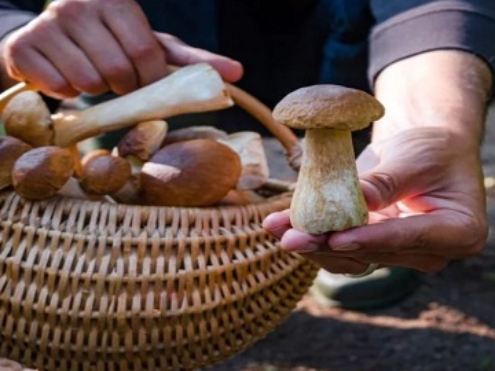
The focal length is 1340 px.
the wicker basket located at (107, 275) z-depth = 99 cm
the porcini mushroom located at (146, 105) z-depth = 106 cm
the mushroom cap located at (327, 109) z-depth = 89 cm
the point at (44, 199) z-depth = 101 cm
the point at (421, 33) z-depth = 114 cm
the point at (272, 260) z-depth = 107 cm
